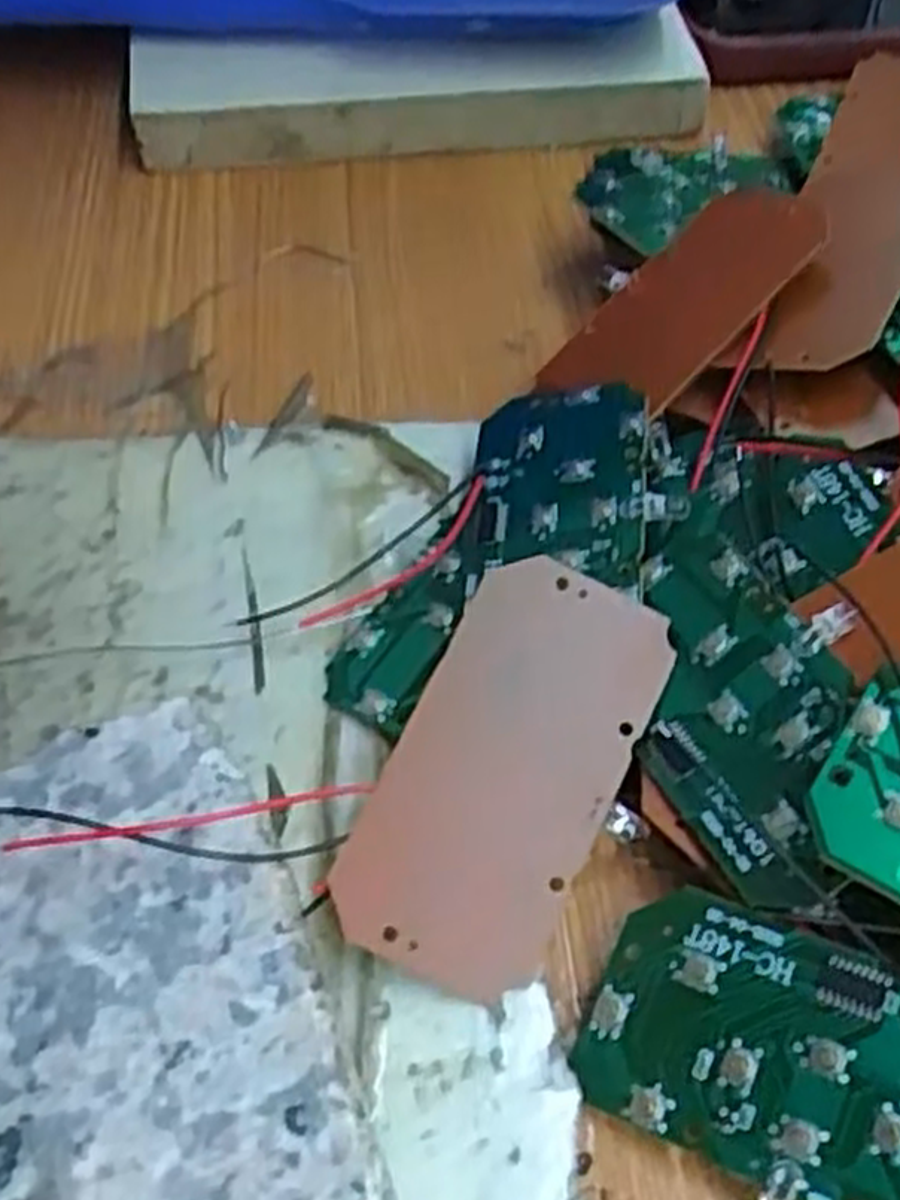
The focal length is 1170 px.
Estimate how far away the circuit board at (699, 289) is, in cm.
26.6
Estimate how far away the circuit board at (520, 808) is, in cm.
20.4
